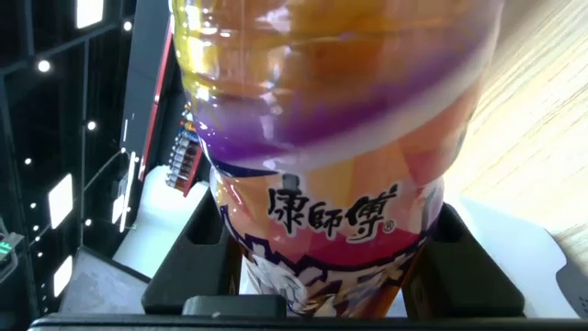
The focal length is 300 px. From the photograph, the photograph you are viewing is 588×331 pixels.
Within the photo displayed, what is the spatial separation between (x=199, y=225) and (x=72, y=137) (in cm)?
363.1

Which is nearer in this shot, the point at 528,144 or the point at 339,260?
the point at 339,260

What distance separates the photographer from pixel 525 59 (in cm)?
22.4

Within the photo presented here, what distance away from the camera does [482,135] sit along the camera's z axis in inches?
9.23

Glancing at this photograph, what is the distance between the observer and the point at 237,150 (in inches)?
2.41

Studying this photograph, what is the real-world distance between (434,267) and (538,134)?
174 millimetres

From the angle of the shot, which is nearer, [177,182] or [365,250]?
[365,250]

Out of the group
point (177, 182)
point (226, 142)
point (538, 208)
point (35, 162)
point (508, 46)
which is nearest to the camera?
point (226, 142)

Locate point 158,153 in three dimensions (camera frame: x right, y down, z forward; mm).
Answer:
(-987, -77, 2215)

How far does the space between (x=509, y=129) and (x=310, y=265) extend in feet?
0.700

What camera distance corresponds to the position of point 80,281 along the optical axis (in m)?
0.624

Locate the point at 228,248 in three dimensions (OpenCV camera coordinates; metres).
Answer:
(-0.017, 0.023, 0.082)

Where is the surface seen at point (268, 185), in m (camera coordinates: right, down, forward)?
(-0.005, 0.005, 0.063)

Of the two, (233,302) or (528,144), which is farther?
(528,144)

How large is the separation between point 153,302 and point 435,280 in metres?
0.067

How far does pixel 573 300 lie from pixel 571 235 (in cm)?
4.8

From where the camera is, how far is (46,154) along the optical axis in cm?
279.3

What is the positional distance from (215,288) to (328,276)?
27mm

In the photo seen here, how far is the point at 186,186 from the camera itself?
2.191 m

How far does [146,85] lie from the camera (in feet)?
6.594

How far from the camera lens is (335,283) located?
7.5cm

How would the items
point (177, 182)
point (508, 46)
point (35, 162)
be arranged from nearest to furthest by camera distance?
point (508, 46) → point (177, 182) → point (35, 162)

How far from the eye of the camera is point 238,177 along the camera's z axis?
6.5 cm
